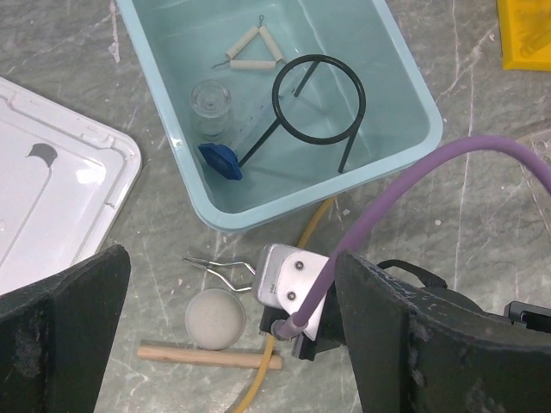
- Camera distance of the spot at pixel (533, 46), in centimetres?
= 48.2
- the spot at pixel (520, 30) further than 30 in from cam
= No.
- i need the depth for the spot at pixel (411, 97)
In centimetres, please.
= 32.3
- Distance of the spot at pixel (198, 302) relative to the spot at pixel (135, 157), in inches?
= 6.9
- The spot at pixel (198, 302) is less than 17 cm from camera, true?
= No.
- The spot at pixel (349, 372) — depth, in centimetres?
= 41.2
